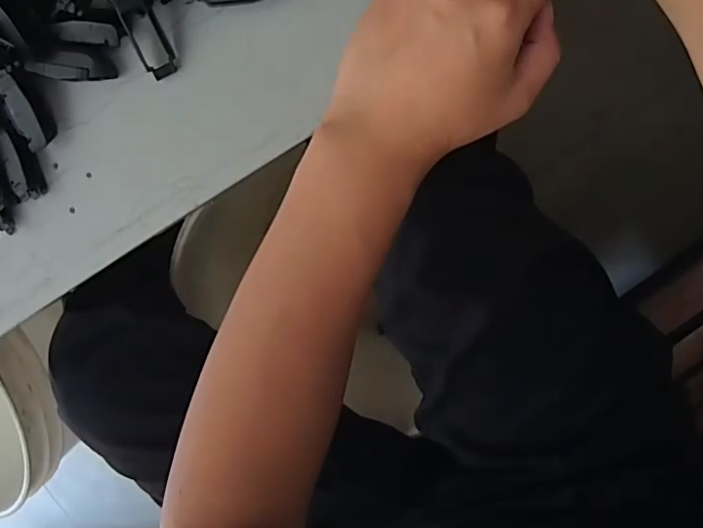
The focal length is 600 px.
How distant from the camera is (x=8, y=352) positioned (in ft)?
2.005

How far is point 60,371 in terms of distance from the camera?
17.76 inches

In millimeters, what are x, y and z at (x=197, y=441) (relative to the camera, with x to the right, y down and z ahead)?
(-66, 78, 247)

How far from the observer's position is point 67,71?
27.8 cm

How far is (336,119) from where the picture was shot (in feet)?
0.841

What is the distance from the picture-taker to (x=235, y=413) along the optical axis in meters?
0.242

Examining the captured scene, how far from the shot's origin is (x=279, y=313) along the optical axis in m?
0.243

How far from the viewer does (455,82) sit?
236 mm

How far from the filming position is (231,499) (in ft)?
0.778

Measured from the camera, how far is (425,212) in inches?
13.23

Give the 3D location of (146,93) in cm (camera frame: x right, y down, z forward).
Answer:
(-10.8, -8.5, 29.2)
